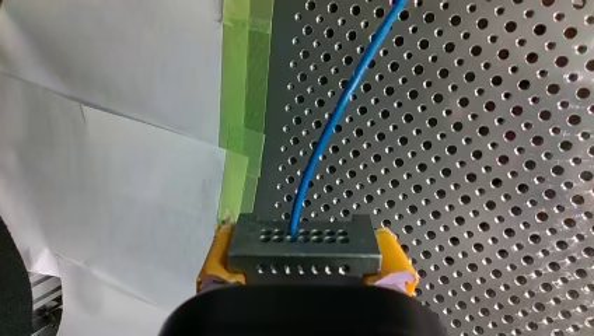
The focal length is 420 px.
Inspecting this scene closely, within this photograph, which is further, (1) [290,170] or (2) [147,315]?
(2) [147,315]

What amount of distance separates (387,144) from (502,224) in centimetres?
11.7

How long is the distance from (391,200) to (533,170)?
0.383 ft

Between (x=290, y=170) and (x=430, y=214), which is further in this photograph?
(x=290, y=170)

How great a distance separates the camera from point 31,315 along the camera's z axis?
2.093ft

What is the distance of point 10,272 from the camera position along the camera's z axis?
60.4 centimetres

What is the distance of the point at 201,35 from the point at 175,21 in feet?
0.104

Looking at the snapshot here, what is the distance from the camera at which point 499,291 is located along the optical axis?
0.376m

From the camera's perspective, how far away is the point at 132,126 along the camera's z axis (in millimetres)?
479

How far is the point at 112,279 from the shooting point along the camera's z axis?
0.582 m

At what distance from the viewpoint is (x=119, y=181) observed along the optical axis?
51.5cm

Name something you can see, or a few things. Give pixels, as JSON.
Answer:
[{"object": "connector", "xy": [304, 242]}]

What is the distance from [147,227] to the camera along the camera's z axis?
1.708 ft

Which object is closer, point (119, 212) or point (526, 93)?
point (526, 93)

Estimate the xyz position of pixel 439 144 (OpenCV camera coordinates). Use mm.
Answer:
(120, -30, 360)

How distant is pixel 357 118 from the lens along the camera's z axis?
37.8 centimetres

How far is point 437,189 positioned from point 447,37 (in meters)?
0.127

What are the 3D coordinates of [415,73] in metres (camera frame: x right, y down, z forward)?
(0.097, -0.088, 0.351)
